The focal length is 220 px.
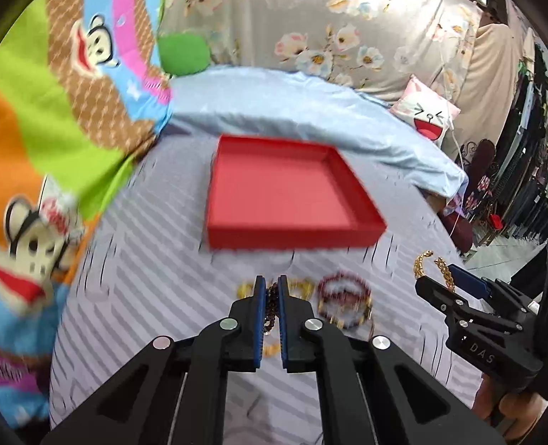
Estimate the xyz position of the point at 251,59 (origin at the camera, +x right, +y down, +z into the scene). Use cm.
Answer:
(-12.7, -93.1, 99.1)

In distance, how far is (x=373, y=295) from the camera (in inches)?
10.08

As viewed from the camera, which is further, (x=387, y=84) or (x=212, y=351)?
(x=387, y=84)

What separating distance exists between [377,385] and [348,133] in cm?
64.3

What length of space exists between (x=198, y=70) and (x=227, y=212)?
39.06 inches

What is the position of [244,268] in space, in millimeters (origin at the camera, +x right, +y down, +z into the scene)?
(-34, 54, 255)

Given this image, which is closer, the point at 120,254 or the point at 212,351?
the point at 212,351

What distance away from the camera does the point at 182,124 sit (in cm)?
50.8

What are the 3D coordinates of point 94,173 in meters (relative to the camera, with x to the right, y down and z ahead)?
(-0.303, -0.085, 0.271)

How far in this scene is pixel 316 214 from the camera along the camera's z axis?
341mm

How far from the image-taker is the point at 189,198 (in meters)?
0.319

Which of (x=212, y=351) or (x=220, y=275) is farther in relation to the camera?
(x=220, y=275)

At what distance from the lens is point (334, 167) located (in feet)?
1.411

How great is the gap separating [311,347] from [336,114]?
0.776 m

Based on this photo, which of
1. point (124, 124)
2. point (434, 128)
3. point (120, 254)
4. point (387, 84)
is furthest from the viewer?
point (387, 84)

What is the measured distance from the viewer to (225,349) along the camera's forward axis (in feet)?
0.207

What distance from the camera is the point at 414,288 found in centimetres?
27.0

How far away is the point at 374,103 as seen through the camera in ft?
3.553

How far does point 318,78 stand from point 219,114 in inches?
36.26

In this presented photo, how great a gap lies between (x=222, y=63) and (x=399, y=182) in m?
1.132

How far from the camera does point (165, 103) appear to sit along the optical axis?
492 millimetres

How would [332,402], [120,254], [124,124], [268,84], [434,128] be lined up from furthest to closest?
1. [434,128]
2. [268,84]
3. [124,124]
4. [120,254]
5. [332,402]

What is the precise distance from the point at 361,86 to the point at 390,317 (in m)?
1.377
